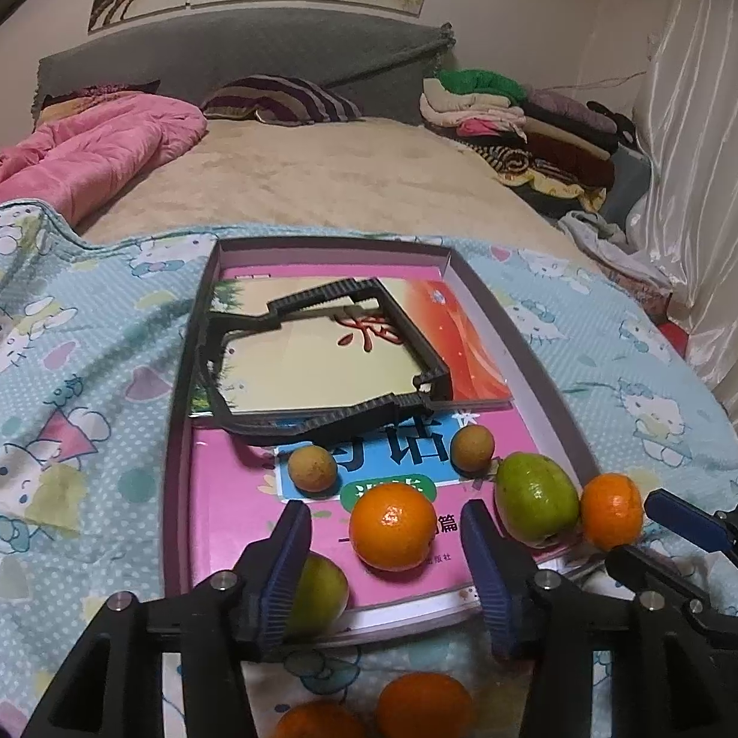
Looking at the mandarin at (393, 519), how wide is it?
My estimate is 3.6 centimetres.

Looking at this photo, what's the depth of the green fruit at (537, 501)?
It's about 16.6 centimetres away.

